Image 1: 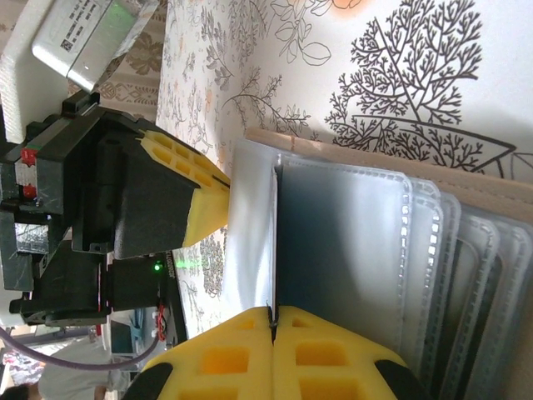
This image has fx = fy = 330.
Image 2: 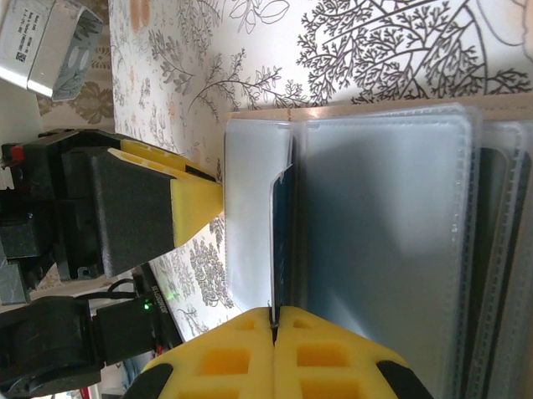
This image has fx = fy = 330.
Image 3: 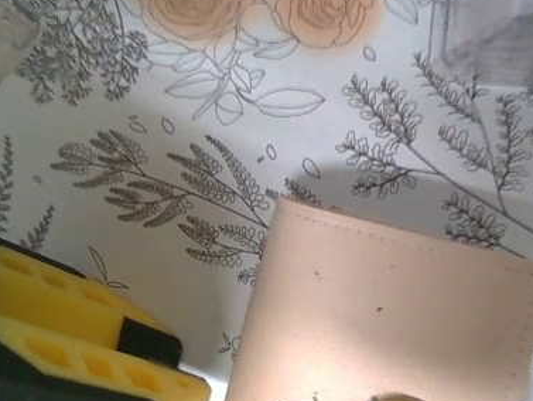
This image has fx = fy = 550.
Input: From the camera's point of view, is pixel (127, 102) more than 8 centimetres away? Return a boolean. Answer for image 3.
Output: True
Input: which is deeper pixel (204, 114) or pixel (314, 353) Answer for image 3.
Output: Pixel (204, 114)
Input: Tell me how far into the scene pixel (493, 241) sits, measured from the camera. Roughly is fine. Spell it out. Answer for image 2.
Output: Seven centimetres
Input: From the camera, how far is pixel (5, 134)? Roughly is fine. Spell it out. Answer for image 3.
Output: Twenty centimetres
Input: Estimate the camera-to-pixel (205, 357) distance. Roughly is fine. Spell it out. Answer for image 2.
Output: Seven centimetres
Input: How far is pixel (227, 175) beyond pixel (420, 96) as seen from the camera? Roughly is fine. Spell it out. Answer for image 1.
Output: Thirteen centimetres
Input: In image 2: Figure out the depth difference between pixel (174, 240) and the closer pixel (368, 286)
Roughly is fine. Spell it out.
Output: Six centimetres
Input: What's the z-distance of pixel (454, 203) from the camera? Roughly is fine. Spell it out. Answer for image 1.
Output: Seven centimetres
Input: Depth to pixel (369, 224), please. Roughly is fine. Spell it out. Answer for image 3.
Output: Thirteen centimetres
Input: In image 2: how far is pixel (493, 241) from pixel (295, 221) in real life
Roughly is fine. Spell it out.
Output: Seven centimetres
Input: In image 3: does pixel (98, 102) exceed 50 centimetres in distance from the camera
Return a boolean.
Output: False
